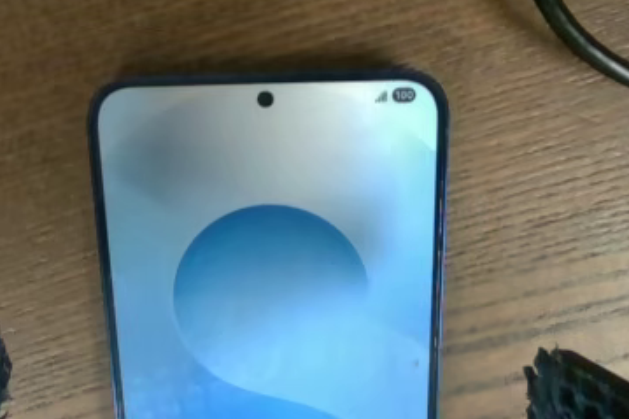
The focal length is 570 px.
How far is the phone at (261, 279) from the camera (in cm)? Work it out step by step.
True span ≈ 7.9 cm
Edges: (104, 279), (442, 279)
Span in the image = 442 - 104 = 338 px
Depth = focal length * true span / span in the image = 570 * 7.9 / 338 = 13.3 cm
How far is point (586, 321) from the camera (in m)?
0.142
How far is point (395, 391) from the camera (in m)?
0.137
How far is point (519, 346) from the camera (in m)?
0.143
